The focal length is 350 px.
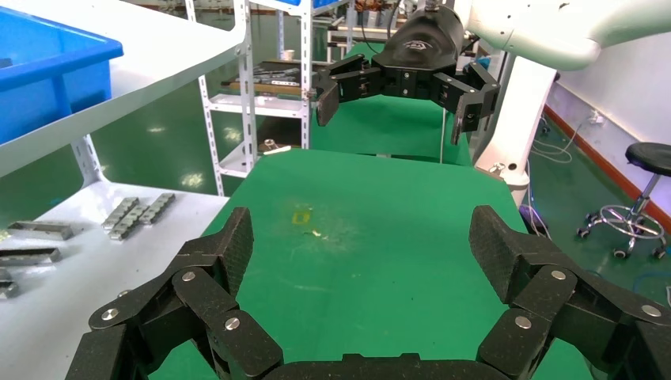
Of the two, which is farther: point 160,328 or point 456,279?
point 456,279

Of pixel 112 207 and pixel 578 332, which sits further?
pixel 112 207

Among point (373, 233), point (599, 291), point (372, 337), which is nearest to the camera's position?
point (599, 291)

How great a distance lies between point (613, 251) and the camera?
198.4 cm

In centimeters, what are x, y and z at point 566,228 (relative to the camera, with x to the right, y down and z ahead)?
(145.8, 21.6, 216.0)

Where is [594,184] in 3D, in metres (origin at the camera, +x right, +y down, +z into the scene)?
(1.991, -0.078, 2.630)

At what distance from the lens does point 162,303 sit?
10.2cm

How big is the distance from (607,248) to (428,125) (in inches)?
58.39

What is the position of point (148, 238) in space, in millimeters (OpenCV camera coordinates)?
(-430, 102, 784)

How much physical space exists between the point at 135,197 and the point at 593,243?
2386 mm

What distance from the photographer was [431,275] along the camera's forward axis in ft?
1.89

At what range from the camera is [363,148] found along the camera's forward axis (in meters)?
1.50

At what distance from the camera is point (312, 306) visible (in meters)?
0.51

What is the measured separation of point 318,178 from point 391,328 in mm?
416

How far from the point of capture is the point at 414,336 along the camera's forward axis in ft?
1.57

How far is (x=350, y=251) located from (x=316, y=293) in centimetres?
11.1

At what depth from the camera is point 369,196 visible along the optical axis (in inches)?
29.92

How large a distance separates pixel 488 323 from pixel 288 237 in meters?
0.35

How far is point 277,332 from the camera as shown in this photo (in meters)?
0.47

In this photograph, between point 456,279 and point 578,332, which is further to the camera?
point 456,279

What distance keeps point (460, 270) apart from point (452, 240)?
7.8 cm

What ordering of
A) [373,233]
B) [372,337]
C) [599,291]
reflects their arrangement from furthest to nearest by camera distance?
[373,233], [372,337], [599,291]

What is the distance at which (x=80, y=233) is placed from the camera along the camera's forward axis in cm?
78.2
